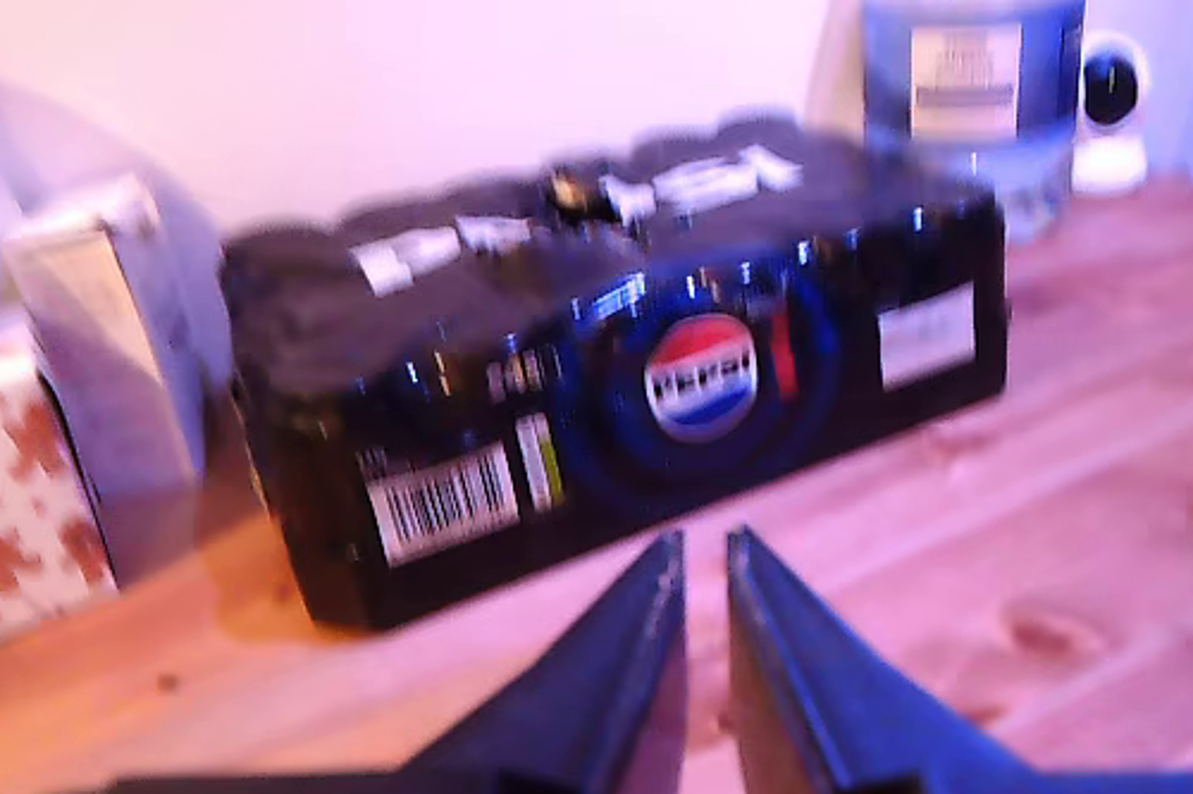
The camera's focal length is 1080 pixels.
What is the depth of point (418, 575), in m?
0.471
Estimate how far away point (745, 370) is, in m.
0.519
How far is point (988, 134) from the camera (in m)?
0.739
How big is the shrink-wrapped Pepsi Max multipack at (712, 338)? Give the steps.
Physical size ≈ 38.2 cm
Endpoints: (250, 445), (1003, 271)
Size in the image = √((1003 − 250)² + (445 − 271)²) = 773 px
